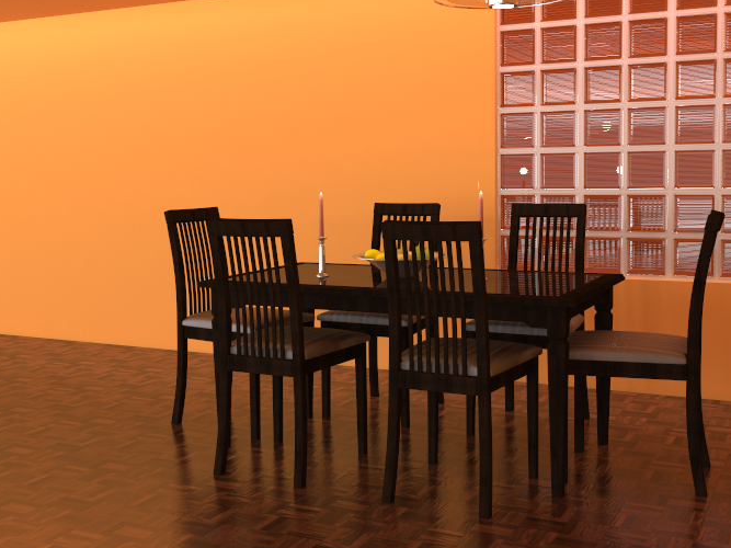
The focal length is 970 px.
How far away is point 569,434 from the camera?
11.4 feet

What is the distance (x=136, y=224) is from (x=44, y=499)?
2515mm

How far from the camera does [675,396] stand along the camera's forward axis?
13.2ft

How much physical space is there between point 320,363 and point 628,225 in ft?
5.48

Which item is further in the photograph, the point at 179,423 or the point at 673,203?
the point at 673,203

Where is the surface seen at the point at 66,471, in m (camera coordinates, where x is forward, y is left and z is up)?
(3.07, 0.95, -0.63)

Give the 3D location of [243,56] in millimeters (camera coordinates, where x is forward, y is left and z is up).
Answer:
(4738, 600, 1073)

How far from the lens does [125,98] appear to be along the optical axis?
5.08m

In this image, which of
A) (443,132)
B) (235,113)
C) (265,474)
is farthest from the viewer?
(235,113)

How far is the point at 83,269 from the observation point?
5327 millimetres

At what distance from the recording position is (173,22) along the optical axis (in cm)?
490

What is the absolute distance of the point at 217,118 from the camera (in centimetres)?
484

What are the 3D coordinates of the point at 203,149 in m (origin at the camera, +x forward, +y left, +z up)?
(4.90, 0.83, 0.63)

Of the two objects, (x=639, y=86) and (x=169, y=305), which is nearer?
(x=639, y=86)

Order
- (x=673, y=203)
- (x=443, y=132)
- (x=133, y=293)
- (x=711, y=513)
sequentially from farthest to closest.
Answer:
1. (x=133, y=293)
2. (x=443, y=132)
3. (x=673, y=203)
4. (x=711, y=513)

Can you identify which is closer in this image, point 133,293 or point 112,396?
point 112,396

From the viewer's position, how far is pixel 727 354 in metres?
3.91

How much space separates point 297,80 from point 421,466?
2212 mm

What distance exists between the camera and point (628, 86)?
13.0 feet

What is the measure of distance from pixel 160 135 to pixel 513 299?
2.80 m

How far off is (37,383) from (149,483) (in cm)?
163

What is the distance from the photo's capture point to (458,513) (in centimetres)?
269

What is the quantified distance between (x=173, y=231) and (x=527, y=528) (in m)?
1.71
